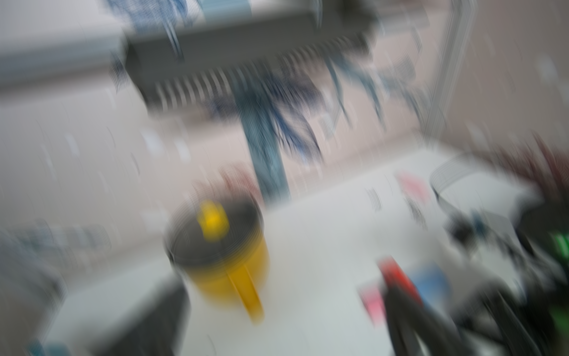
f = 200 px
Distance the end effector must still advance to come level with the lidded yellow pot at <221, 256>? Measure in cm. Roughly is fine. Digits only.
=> 17
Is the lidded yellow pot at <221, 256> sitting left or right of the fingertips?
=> left
